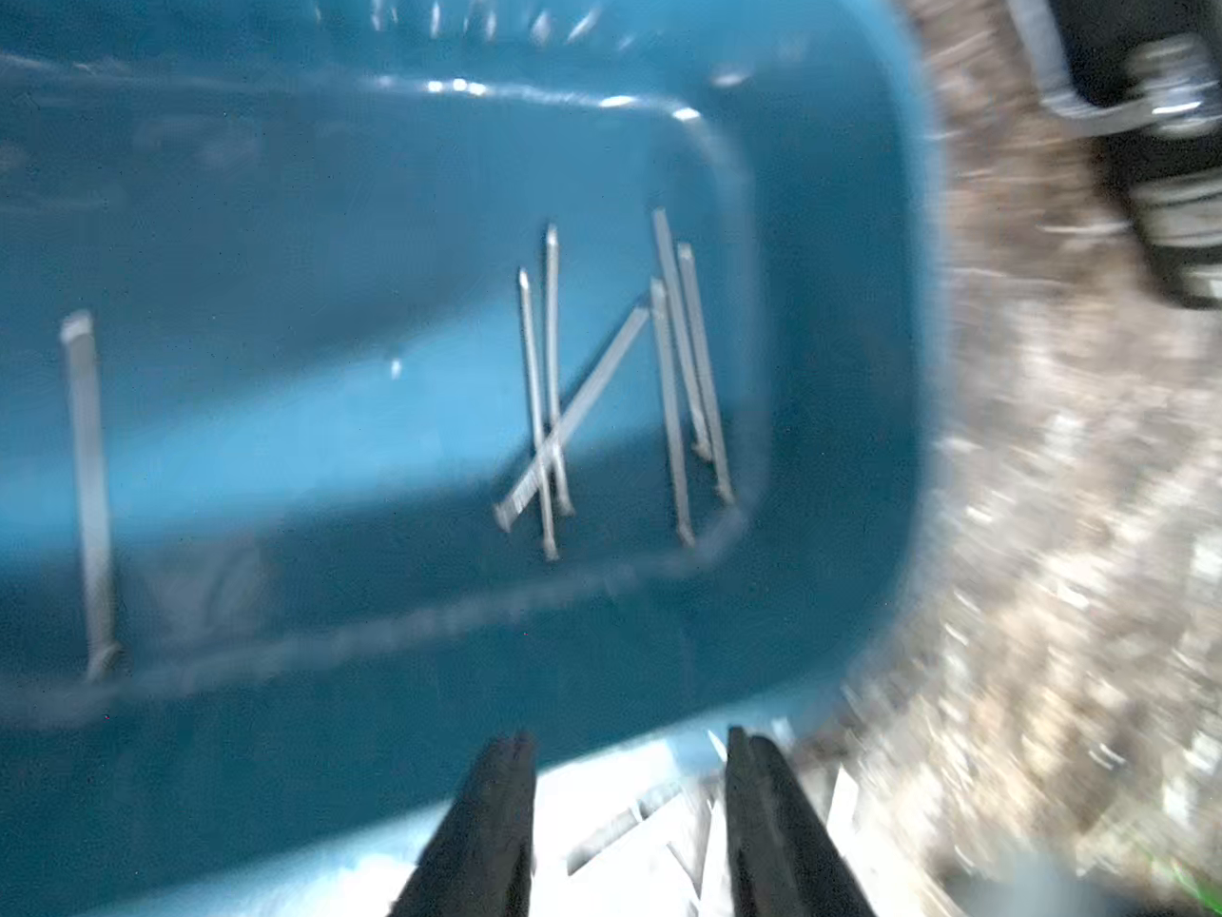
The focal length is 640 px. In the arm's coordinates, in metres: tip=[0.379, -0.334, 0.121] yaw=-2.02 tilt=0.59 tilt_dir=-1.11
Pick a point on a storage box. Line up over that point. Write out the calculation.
Storage box: pixel (229, 176)
Where the gripper would land: (507, 586)
Error right in the picture ≈ -0.067 m
Error up in the picture ≈ 0.101 m
Picture right, in the arm's axes = (cos(yaw), sin(yaw)) = (cos(-2.02), sin(-2.02)) = (-0.434, -0.901)
Picture up, in the arm's axes = (-sin(yaw), cos(yaw)) = (0.901, -0.434)
Move = error right × picture right + error up × picture up = -0.067 × (-0.434, -0.901) + 0.101 × (0.901, -0.434) = (0.120, 0.017) m
Goal = tip + move = (0.379, -0.334) + (0.120, 0.017) = (0.499, -0.317) m
Length of the move = √(0.120² + 0.017²) = 0.121 m
Lined up before the move (within 0.02 m)? 0.121 ≥ 0.02, so no
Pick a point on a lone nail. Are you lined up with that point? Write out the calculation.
Lone nail: pixel (88, 489)
Where the gripper would land: (507, 586)
Error right in the picture ≈ -0.096 m
Error up in the picture ≈ 0.031 m
Picture right, in the arm's axes = (cos(yaw), sin(yaw)) = (cos(-2.02), sin(-2.02)) = (-0.434, -0.901)
Picture up, in the arm's axes = (-sin(yaw), cos(yaw)) = (0.901, -0.434)
Move = error right × picture right + error up × picture up = -0.096 × (-0.434, -0.901) + 0.031 × (0.901, -0.434) = (0.070, 0.073) m
Goal = tip + move = (0.379, -0.334) + (0.070, 0.073) = (0.449, -0.261) m
Length of the move = √(0.070² + 0.073²) = 0.101 m
Lined up (within 0.02 m)? 0.101 ≥ 0.02, so no
